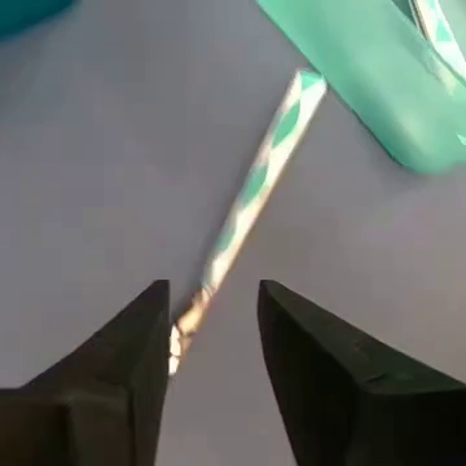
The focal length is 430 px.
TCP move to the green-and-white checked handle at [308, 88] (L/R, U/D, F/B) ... 2.2 inches right, 1.9 inches up, 5.5 inches forward
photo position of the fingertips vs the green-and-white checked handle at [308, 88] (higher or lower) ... lower
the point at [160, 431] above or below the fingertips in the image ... below
